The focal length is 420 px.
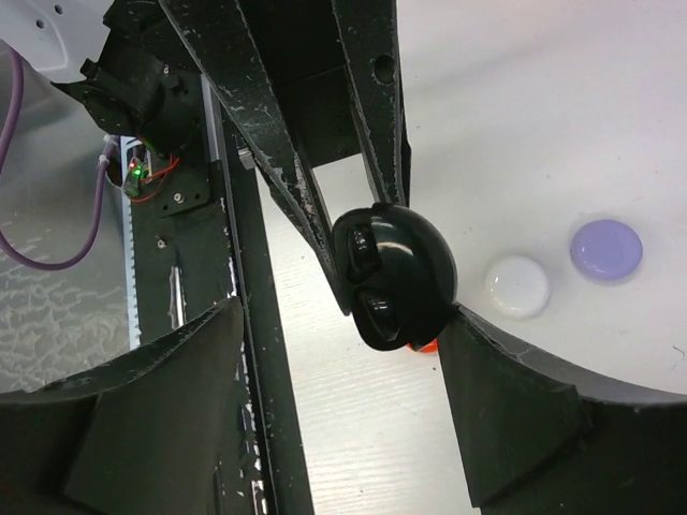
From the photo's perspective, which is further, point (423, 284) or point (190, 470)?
point (423, 284)

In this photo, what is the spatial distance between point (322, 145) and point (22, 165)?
0.55 m

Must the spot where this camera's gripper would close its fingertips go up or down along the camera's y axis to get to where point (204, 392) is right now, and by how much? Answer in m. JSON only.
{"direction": "down", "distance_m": 0.017}

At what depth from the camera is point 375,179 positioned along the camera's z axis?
14.6 centimetres

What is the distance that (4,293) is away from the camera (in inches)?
19.44

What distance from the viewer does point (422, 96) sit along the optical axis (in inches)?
16.31

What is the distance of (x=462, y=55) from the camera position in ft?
1.36

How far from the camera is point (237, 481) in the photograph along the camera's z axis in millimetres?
369

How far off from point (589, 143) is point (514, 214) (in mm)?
90

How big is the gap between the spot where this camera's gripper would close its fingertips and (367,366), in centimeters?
23.0

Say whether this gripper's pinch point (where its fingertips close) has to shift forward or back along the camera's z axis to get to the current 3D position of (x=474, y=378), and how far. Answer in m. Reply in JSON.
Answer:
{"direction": "back", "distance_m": 0.044}

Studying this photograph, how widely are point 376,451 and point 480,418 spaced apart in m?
0.27

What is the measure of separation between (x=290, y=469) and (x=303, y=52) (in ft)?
1.10

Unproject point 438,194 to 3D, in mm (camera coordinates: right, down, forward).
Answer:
(87, -59, 385)

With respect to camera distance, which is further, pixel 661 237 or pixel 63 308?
pixel 63 308

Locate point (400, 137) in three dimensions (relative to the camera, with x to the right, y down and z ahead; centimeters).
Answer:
(2.0, -4.2, 14.6)

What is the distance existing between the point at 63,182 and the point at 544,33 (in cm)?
56.7

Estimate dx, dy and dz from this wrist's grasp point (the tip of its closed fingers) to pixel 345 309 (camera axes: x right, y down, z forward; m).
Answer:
(0.002, 0.002, 0.007)

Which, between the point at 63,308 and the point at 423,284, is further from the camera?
the point at 63,308

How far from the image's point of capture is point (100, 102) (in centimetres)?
35.5

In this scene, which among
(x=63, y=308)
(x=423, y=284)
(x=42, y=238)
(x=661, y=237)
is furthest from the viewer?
(x=42, y=238)

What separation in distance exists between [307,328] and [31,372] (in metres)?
0.32

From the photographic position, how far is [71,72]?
32.5 cm

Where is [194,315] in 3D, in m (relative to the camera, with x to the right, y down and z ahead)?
(-0.149, 0.057, 0.418)

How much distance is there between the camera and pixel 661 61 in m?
0.36

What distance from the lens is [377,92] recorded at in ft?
0.45

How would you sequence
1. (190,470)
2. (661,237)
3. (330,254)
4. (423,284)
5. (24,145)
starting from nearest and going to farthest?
(190,470) → (423,284) → (330,254) → (661,237) → (24,145)
